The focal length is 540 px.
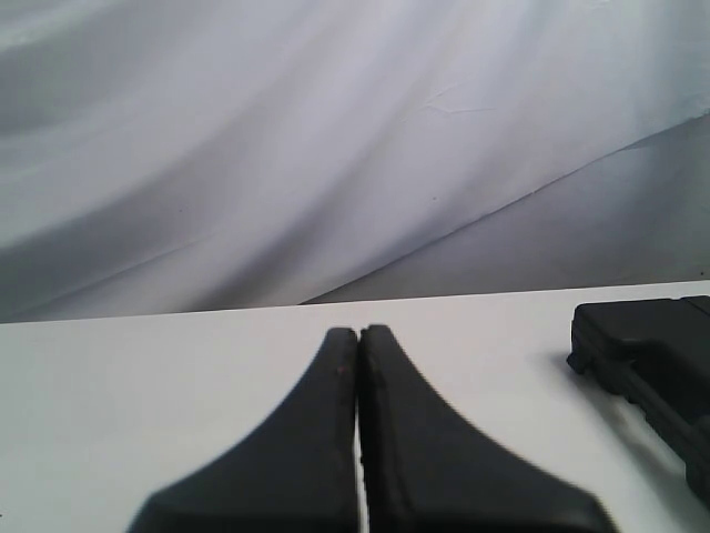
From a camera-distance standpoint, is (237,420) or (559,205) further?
(559,205)

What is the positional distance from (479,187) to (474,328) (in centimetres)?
40.7

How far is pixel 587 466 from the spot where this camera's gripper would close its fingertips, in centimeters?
37.0

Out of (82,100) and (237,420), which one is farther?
(82,100)

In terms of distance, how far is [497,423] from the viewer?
46.6 cm

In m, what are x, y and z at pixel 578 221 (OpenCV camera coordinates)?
(0.413, -0.037, 1.008)

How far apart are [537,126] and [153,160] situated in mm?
650

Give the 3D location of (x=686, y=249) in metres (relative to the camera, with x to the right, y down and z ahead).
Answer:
(0.630, 0.014, 1.045)

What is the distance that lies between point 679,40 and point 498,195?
0.382 metres

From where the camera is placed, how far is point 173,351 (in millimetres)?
613

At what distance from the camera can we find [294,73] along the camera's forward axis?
886 mm

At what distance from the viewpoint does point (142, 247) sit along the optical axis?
94.7 cm

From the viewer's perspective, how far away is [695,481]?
0.377 meters

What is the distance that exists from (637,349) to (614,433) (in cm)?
8.0

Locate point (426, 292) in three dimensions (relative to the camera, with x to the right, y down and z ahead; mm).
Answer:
(139, 96, 1030)

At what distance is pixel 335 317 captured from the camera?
0.668 m

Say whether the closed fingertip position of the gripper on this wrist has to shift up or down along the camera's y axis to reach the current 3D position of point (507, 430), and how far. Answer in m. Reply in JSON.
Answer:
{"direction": "down", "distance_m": 0.125}

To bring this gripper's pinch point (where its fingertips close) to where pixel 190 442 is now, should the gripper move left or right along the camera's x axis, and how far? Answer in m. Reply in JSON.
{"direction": "left", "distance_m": 0.139}

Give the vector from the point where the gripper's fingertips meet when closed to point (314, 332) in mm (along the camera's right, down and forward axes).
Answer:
(-46, 73, 511)

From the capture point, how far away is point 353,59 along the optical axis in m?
0.887

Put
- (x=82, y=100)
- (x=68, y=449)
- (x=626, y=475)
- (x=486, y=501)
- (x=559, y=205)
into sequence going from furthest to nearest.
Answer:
(x=559, y=205)
(x=82, y=100)
(x=68, y=449)
(x=626, y=475)
(x=486, y=501)

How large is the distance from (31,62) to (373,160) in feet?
1.828

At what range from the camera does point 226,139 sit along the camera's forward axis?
90.4 cm

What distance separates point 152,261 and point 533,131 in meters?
0.697

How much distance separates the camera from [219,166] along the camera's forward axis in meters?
0.915

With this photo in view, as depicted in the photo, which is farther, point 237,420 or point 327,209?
point 327,209

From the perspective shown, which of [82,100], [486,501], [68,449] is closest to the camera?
[486,501]
